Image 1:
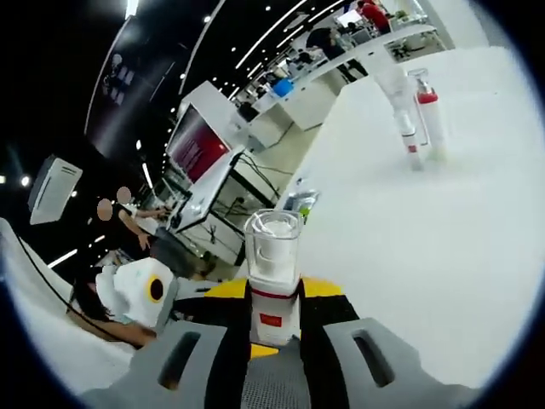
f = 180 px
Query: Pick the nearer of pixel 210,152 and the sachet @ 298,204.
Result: the sachet @ 298,204
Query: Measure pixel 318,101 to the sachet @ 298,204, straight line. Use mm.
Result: 2575 millimetres
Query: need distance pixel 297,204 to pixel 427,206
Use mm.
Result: 321 millimetres
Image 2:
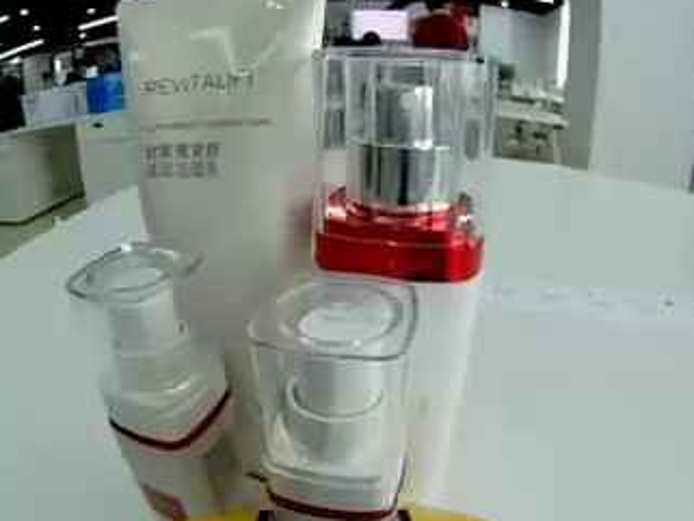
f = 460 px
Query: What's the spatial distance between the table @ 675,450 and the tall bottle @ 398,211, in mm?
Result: 217 millimetres
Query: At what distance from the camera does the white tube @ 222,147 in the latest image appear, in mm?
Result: 103 millimetres
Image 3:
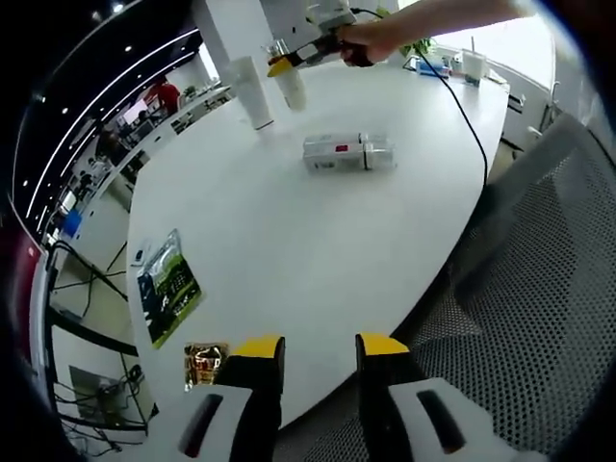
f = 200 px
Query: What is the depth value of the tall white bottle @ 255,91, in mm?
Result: 279 millimetres
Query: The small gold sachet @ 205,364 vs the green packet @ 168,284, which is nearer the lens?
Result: the small gold sachet
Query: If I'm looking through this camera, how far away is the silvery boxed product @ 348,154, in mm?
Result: 236 millimetres
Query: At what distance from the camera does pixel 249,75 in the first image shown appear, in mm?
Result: 4363 millimetres
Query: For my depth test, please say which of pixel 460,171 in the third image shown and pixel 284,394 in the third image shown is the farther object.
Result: pixel 460,171 in the third image shown
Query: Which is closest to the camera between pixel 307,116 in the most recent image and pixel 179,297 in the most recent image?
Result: pixel 179,297 in the most recent image
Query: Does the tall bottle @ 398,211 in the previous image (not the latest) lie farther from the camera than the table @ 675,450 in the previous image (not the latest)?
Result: no
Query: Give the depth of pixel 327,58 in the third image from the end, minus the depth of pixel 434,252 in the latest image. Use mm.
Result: 2560 millimetres
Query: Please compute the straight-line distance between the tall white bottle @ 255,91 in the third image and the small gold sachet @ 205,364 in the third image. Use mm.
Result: 412 millimetres
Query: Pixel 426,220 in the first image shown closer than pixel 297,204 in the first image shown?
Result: yes
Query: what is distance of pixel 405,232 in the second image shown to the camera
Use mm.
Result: 96 millimetres
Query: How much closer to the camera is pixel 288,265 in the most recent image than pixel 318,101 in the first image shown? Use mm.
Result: 2229 millimetres
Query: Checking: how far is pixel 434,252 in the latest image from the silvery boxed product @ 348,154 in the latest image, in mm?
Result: 155 millimetres
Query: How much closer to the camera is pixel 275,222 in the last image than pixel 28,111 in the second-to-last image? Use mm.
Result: 2335 millimetres
